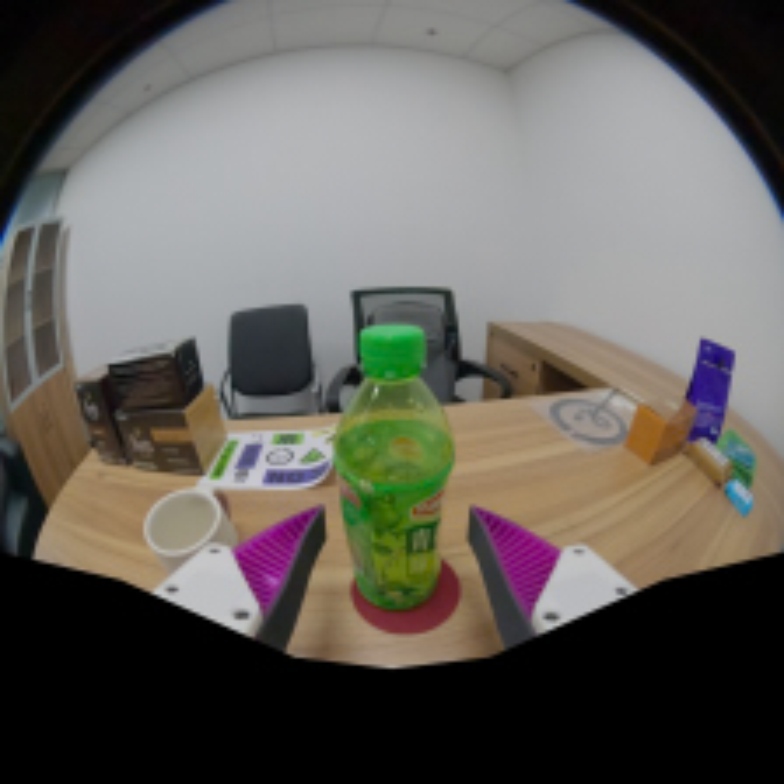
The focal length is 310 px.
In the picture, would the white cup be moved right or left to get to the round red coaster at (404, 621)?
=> Right
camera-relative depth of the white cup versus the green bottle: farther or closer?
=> Farther
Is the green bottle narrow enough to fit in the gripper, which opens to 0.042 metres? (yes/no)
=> No
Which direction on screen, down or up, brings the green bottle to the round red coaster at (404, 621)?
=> Down
